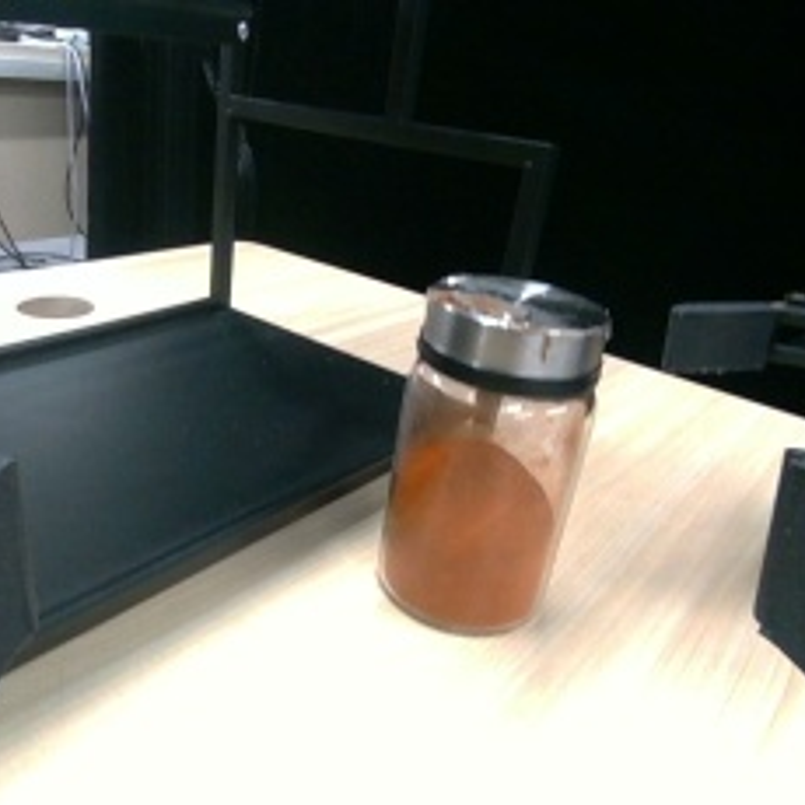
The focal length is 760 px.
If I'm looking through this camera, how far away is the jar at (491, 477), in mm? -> Around 225mm.
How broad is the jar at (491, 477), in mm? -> I'd say 57mm.
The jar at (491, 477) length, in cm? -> 11.4cm.
